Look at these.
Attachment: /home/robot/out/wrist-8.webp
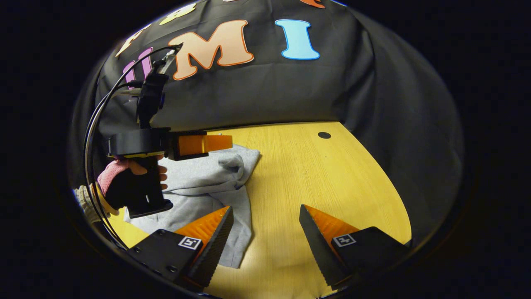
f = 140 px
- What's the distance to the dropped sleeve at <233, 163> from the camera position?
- About 332 mm.
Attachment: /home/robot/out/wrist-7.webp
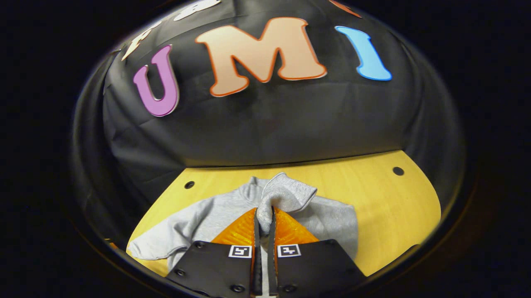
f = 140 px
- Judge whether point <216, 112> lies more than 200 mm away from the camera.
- Yep.
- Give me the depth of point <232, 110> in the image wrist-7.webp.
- Roughly 388 mm.
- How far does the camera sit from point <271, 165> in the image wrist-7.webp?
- Maybe 510 mm.
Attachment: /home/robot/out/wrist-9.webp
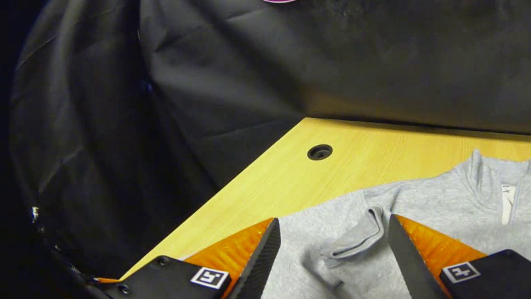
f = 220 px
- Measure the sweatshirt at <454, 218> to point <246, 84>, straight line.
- Roughly 507 mm.
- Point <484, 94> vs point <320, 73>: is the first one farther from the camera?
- Nope.
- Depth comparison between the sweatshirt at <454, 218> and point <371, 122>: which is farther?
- Point <371, 122> is the farther one.
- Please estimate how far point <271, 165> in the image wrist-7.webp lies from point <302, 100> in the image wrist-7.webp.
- About 289 mm.
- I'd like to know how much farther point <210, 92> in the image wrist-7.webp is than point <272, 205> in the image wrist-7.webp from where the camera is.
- Point <210, 92> in the image wrist-7.webp is farther by 213 mm.
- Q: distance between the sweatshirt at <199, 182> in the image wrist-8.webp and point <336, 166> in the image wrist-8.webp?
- The distance is about 373 mm.
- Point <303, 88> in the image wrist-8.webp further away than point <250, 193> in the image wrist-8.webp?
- Yep.
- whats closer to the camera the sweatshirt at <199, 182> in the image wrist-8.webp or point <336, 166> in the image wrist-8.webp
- The sweatshirt at <199, 182> in the image wrist-8.webp sits closer.
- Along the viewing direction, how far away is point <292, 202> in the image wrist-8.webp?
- I'd say 271 mm.
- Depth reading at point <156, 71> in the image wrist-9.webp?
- 560 mm, roughly.
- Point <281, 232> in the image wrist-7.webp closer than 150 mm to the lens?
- Yep.
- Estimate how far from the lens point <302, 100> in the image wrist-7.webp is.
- About 357 mm.
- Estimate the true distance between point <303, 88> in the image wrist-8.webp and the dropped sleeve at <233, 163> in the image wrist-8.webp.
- Best guess: 448 mm.
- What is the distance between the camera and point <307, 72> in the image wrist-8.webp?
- Close to 452 mm.
